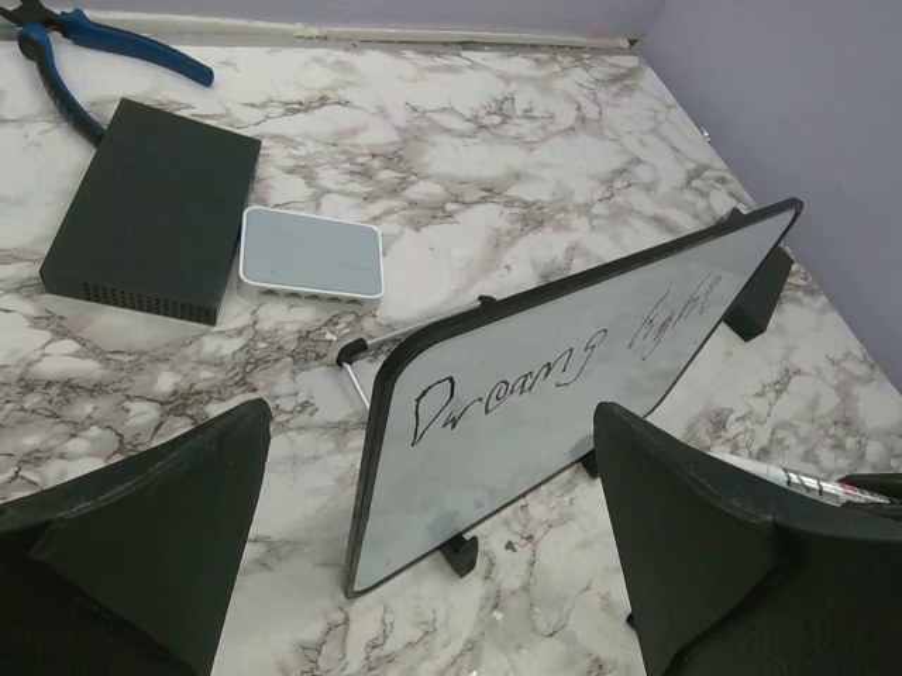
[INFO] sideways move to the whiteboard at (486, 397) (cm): right by 2.0
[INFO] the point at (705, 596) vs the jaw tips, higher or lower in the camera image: lower
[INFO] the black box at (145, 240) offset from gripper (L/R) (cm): left by 19.3
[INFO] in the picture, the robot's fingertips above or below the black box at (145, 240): below
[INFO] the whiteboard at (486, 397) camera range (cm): 23.5
